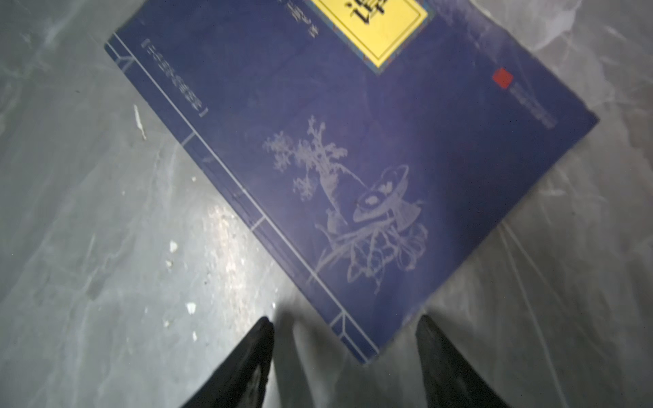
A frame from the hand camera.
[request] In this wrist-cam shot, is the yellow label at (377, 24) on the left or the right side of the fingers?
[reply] right
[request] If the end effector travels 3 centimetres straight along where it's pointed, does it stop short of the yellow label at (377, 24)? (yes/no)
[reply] yes
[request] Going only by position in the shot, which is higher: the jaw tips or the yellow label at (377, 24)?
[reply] the yellow label at (377, 24)
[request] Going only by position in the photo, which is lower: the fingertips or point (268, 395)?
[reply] point (268, 395)
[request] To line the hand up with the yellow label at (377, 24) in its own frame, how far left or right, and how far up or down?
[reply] 1.9 centimetres to the right / 10.7 centimetres up
